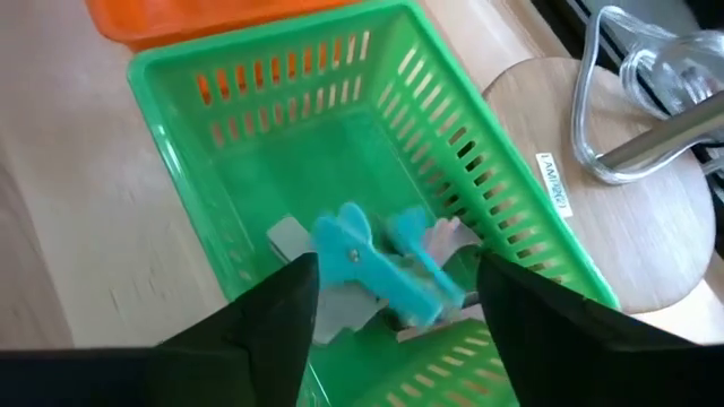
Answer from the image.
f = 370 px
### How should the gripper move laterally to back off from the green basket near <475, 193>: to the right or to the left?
left

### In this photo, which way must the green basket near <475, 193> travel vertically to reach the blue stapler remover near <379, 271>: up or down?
down

